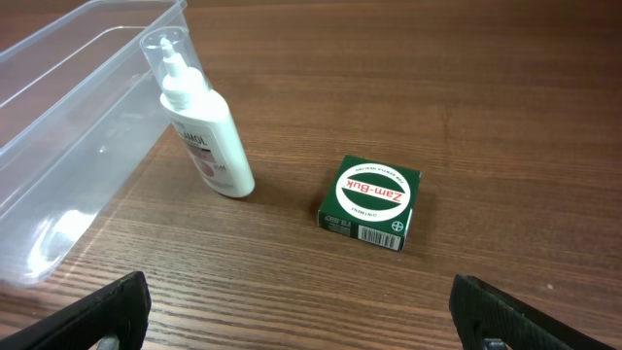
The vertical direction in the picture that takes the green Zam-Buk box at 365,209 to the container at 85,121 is up.
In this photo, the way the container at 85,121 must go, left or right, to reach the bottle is right.
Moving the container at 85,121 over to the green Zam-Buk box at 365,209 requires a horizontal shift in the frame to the right.
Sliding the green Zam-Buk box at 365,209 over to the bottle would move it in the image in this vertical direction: up.
